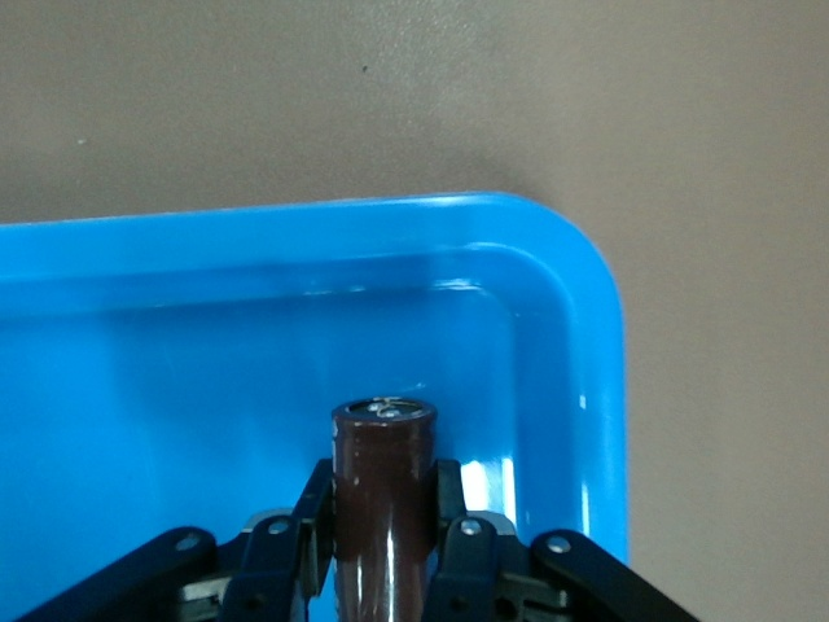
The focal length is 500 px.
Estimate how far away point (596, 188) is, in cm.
15.4
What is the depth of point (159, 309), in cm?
15.4
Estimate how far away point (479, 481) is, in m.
0.162
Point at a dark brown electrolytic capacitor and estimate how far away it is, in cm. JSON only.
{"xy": [384, 434], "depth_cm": 12.5}
